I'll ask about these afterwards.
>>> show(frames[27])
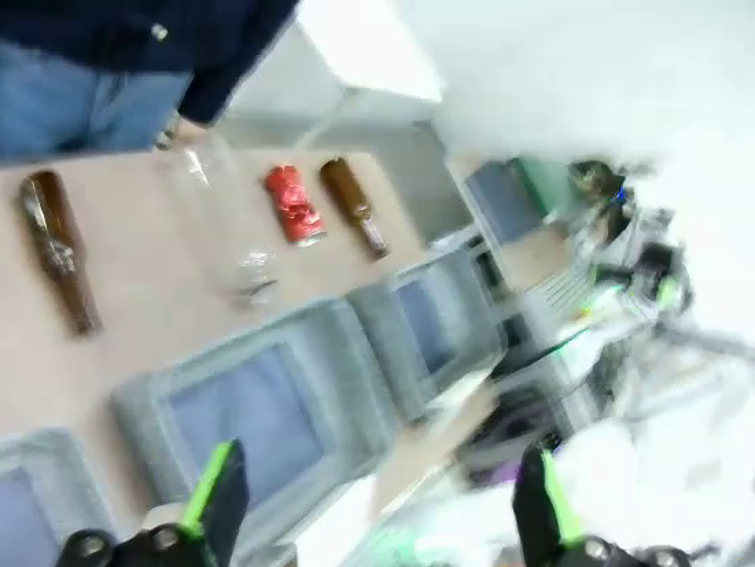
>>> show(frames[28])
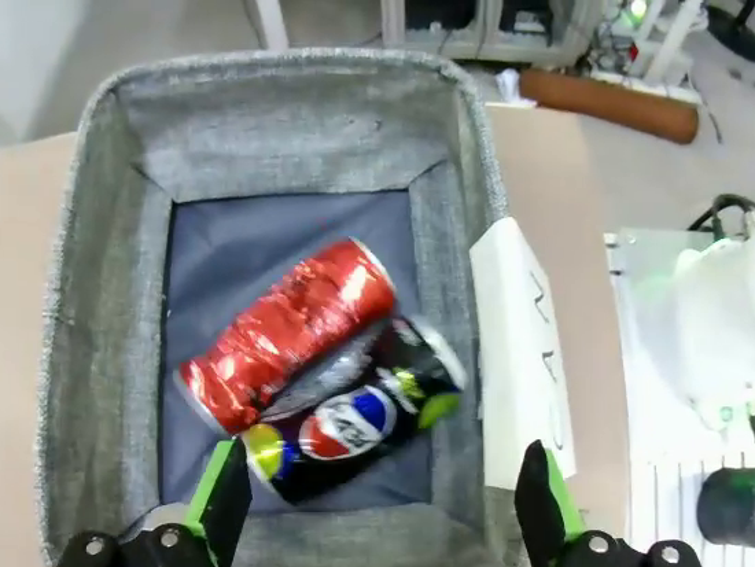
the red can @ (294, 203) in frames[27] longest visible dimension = 0.132 m
